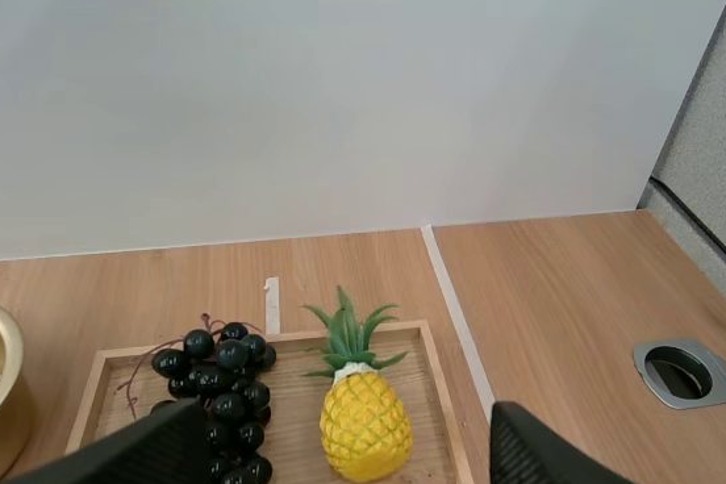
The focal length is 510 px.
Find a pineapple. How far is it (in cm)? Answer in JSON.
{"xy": [366, 425], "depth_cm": 30.9}
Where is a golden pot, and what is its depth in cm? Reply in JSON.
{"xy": [5, 404], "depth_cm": 30.8}
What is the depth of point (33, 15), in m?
0.35
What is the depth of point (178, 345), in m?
0.42
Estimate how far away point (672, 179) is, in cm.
55.3
